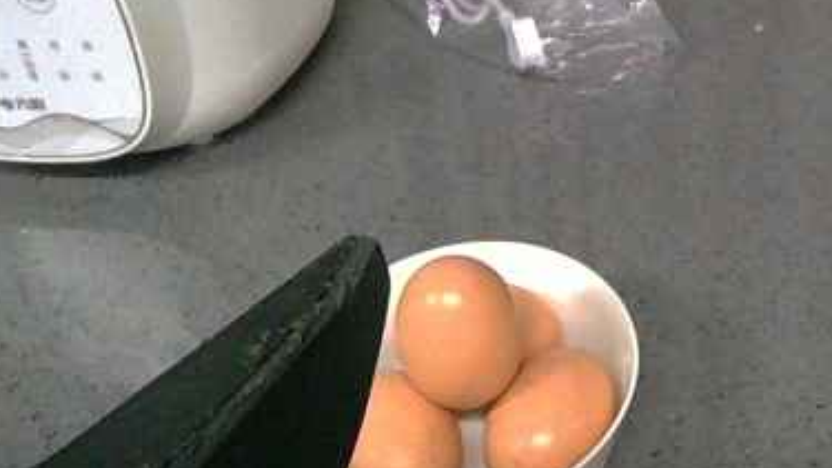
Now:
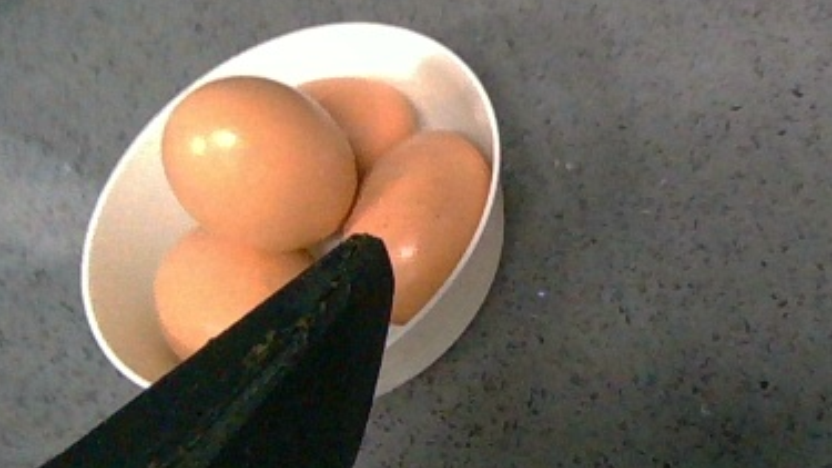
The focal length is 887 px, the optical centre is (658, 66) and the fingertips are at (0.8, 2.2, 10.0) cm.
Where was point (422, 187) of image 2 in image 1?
[566, 390]
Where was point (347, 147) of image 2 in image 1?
[520, 339]
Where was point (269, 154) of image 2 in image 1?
[472, 325]
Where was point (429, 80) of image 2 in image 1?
[582, 307]
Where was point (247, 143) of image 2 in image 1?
[462, 310]
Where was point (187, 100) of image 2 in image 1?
[435, 262]
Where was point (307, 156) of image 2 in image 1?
[494, 336]
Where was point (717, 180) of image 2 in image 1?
[794, 463]
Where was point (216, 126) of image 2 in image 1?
[447, 288]
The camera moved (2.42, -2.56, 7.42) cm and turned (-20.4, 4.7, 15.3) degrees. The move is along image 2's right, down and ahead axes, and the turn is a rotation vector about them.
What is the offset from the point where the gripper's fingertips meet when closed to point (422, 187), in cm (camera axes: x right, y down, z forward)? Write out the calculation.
Same point in image 1: (566, 390)
Lens distortion: small
Without the rotation = (566, 390) rotated by (20.4, -4.7, -15.3) degrees = (544, 87)
Disparity in x = 544 − 422 = 122 px
Pixels from centre = 544 − 658 = -114 px
Depth = (focal length × move right − pixels from centre × move ahead) / disparity = (887 × 2.42 − (-114) × 7.42) / 122 = (2146.54 − (-845.88)) / 122 = 2992.42 / 122 = 24.5 cm
Right of the camera = (x − centre x) × depth / focal length = (422 − 658) × 24.5 / 887 = -6.5 cm
Down from the camera = (y − centre y) × depth / focal length = (187 − 66) × 24.5 / 887 = 3.3 cm
Offset = (right, down, depth) − fingertips = (-6.5, 3.3, 24.5) − (0.8, 2.2, 10.0) = (-7.3, 1.1, 14.5) cm
Between the fingers? no
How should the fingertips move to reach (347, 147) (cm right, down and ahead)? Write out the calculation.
Same point in image 1: (520, 339)
Lens distortion: small
Without the rotation = (520, 339) rotated by (20.4, -4.7, -15.3) degrees = (487, 55)
Disparity in x = 487 − 347 = 140 px
Pixels from centre = 487 − 658 = -171 px
Depth = (focal length × move right − pixels from centre × move ahead) / disparity = (887 × 2.42 − (-171) × 7.42) / 140 = (2146.54 − (-1268.82)) / 140 = 3415.36 / 140 = 24.4 cm
Right of the camera = (x − centre x) × depth / focal length = (347 − 658) × 24.4 / 887 = -8.6 cm
Down from the camera = (y − centre y) × depth / focal length = (147 − 66) × 24.4 / 887 = 2.2 cm
Offset = (right, down, depth) − fingertips = (-8.6, 2.2, 24.4) − (0.8, 2.2, 10.0) = (-9.4, 0.0, 14.4) cm
Between the fingers? no
